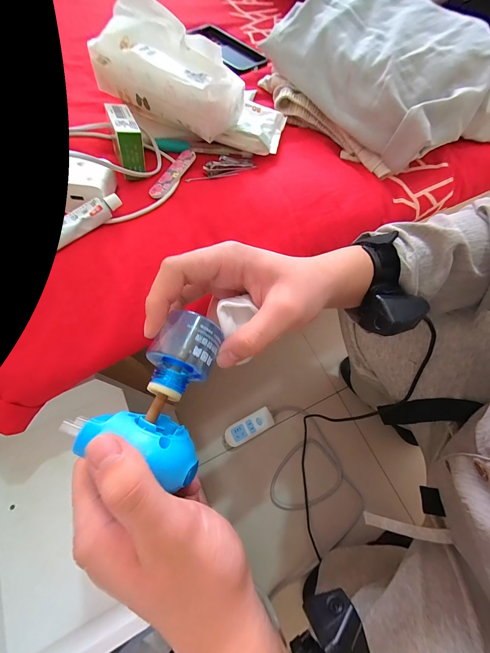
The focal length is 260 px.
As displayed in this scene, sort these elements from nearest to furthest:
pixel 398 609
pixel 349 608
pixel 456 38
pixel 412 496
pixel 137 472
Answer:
pixel 137 472 → pixel 349 608 → pixel 398 609 → pixel 456 38 → pixel 412 496

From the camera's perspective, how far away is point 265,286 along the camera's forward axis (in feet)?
0.630

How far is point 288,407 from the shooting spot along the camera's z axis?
703 mm

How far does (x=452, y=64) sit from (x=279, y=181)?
0.878 ft

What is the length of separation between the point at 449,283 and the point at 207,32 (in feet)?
2.195

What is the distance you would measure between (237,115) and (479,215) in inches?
12.14

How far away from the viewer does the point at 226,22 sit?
1.803 feet

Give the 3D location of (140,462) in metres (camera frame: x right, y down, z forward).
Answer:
(-0.053, 0.070, 0.139)

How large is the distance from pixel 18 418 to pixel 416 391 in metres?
0.488

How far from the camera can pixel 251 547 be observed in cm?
57.8

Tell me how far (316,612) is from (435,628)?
210 mm

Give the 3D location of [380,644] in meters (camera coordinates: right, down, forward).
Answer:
(0.136, 0.315, 0.249)

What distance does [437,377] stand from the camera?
0.340 metres

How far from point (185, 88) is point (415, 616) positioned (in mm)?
608

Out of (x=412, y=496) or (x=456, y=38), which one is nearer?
(x=456, y=38)

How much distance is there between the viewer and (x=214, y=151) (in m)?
0.374

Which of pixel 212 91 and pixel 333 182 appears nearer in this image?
pixel 212 91

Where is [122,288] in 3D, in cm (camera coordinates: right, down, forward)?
(-12.4, -3.8, 28.3)

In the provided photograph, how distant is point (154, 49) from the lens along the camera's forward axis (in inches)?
11.82

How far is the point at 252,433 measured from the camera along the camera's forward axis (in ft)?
2.149

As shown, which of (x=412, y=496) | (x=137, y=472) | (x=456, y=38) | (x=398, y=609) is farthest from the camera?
(x=412, y=496)

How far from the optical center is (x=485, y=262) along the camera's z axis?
253 millimetres

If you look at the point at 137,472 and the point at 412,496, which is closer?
the point at 137,472
